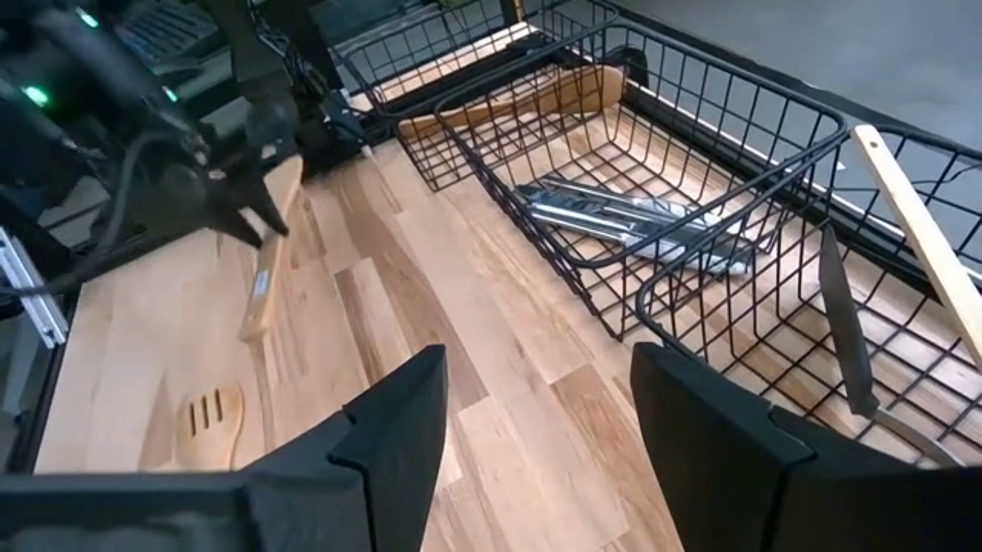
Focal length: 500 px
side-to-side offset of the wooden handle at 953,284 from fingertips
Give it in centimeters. 22.8 to the right
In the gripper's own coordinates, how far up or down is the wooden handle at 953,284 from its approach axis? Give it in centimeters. 4.0 down
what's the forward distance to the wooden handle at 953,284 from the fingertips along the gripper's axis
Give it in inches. 5.7
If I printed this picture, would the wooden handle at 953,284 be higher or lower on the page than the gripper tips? higher
